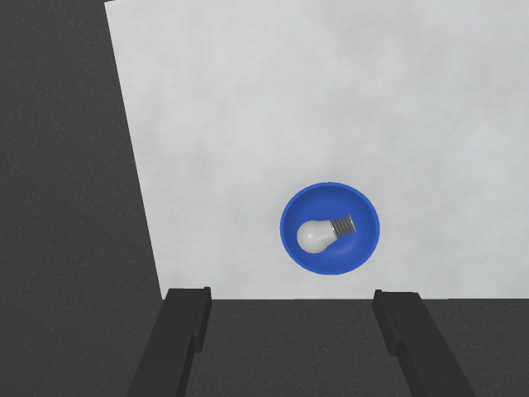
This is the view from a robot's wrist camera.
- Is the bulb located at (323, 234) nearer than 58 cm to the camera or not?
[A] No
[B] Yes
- B
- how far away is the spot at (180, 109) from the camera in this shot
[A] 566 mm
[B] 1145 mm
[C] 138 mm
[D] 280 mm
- D
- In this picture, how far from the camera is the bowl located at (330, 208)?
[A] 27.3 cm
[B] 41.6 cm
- A
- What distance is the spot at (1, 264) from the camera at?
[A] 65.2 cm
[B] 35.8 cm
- B
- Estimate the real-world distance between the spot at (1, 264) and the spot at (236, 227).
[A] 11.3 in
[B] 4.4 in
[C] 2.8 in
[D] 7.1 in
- A
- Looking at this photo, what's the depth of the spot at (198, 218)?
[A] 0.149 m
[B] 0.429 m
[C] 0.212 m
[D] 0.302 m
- D
